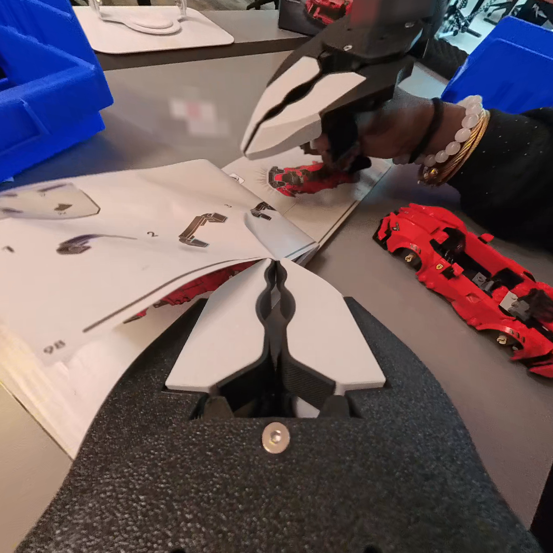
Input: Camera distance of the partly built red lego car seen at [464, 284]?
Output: It's roughly 17.8 centimeters from the lens.
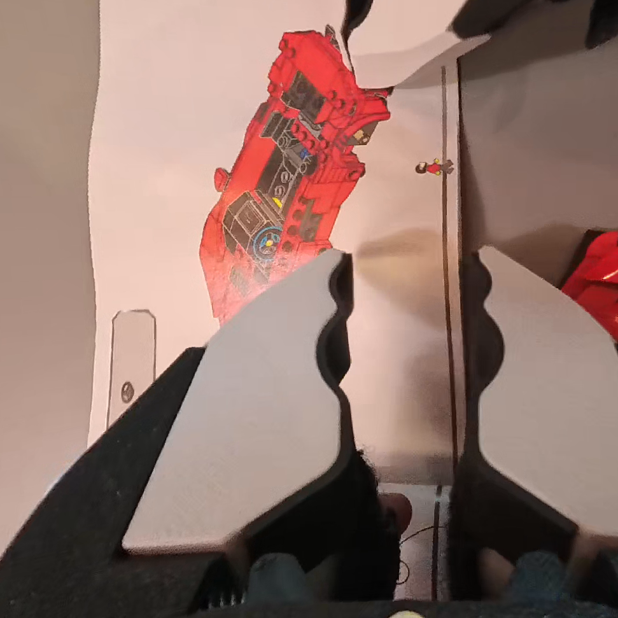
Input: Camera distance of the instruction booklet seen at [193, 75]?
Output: It's roughly 18.5 centimeters from the lens.
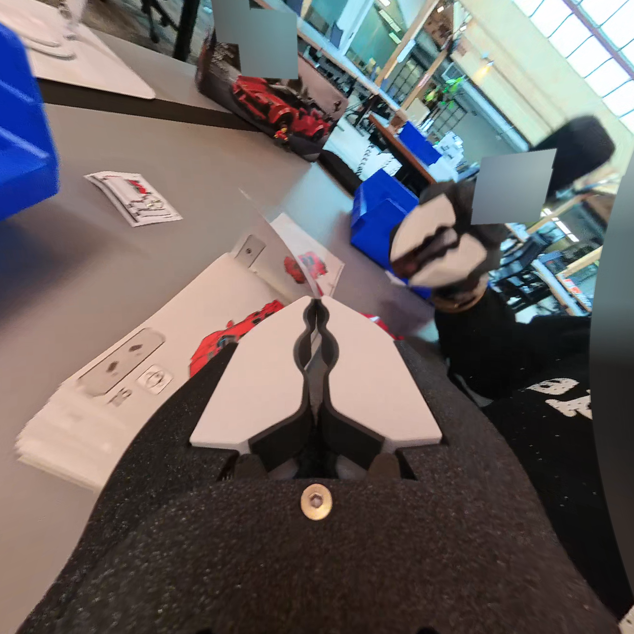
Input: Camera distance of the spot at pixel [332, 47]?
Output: It's roughly 343.6 centimeters from the lens.
